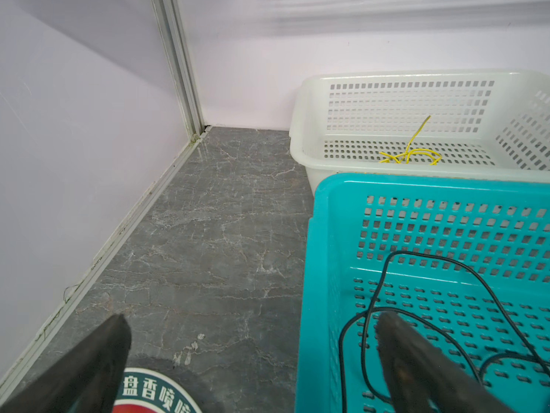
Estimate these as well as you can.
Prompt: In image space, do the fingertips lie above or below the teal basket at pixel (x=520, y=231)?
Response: Below

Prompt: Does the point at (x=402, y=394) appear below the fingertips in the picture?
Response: Yes

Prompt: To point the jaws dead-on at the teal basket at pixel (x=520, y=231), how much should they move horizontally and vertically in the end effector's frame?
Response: Right: 253 millimetres, then down: 49 millimetres

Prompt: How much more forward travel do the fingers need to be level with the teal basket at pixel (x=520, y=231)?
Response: 123 millimetres

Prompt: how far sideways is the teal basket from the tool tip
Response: Right: 253 millimetres

